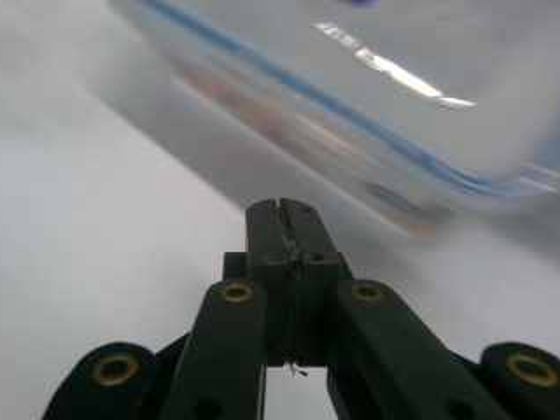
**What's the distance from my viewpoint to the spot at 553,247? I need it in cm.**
17.3 cm.

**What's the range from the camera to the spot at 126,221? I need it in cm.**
16.9 cm.

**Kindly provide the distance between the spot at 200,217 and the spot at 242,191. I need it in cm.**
2.4 cm.

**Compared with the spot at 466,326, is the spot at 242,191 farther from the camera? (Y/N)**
Y.

